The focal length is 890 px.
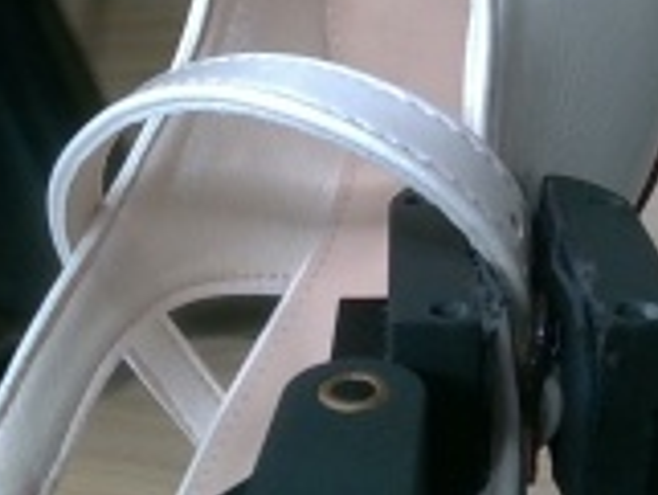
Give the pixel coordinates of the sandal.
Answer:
[386, 124]

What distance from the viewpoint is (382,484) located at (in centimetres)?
6.3

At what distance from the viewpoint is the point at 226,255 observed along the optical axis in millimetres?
175

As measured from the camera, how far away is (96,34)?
1.485 feet

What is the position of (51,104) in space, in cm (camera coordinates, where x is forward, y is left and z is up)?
(26.6, 8.0, 4.2)

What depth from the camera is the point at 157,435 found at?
41.5 cm

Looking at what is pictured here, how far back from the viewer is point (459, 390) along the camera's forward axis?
3.15 inches

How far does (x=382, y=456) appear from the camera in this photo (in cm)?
6.6

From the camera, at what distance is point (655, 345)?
74mm

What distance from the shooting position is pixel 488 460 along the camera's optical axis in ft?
0.28
